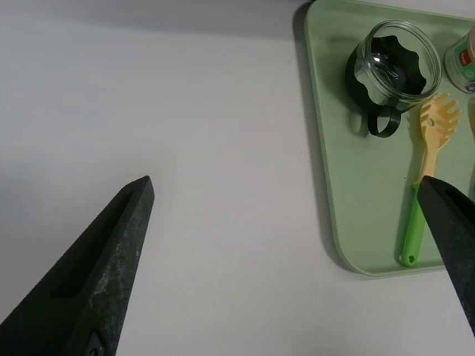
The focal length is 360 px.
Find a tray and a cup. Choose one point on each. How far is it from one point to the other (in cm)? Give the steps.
Tray: pixel (370, 163), depth ≈ 32.6 cm
Cup: pixel (392, 69), depth ≈ 33.1 cm
Offset across the image ≈ 9.1 cm
Depth offset = 33.1 - 32.6 = 0.5 cm
Distance = √(offset across the image² + depth offset²) = √(9.1² + 0.5²) = 9.1 cm
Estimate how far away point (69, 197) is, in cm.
25.1
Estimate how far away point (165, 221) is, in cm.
26.6
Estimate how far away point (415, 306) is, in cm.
30.9
